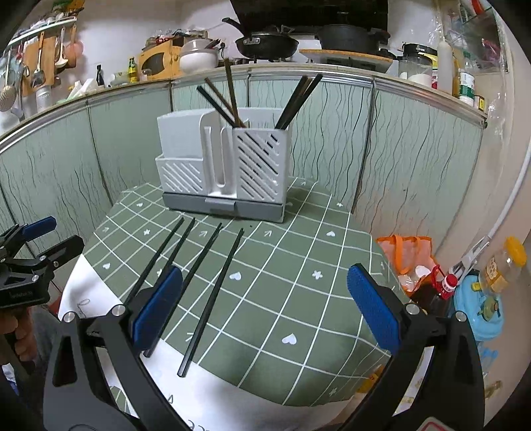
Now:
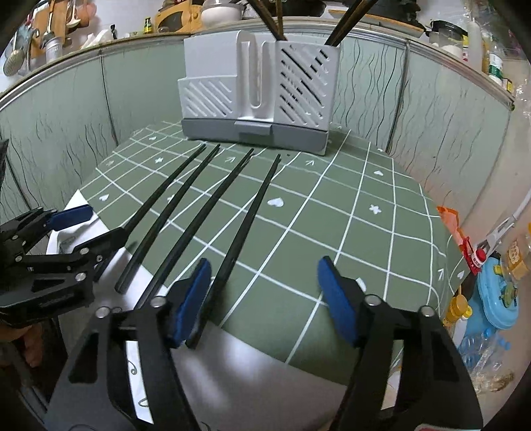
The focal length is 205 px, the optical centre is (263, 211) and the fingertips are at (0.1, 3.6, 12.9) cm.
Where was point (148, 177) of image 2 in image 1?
[140, 250]
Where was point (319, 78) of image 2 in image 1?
[271, 160]
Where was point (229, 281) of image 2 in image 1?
[203, 336]
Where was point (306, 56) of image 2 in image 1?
[259, 141]
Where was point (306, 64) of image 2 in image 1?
[259, 148]
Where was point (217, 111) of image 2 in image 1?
[190, 188]
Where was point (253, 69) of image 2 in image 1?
[216, 153]
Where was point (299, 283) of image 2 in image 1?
[248, 337]
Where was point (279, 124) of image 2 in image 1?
[241, 201]
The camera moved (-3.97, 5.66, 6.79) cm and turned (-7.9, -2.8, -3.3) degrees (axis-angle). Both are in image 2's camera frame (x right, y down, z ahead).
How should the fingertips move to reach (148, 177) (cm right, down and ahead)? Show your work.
Match in image 1: (140, 250)
Lens distortion: too large to triangulate
Depth ≈ 23.7 cm
Right of the camera ≈ -15.2 cm
Down from the camera ≈ -4.6 cm
From the fingertips = (right, down, depth) - fingertips = (-15.2, -4.6, 23.7) - (0.1, 3.6, 12.9) = (-15.3, -8.2, 10.8) cm
Between the fingers? no
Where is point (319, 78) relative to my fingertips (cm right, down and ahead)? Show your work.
Match in image 1: (271, 160)
Lens distortion: too large to triangulate
Depth ≈ 21.4 cm
Right of the camera ≈ 7.2 cm
Down from the camera ≈ -17.1 cm
From the fingertips = (right, down, depth) - fingertips = (7.2, -17.1, 21.4) - (0.1, 3.6, 12.9) = (7.1, -20.7, 8.5) cm
Between the fingers? no
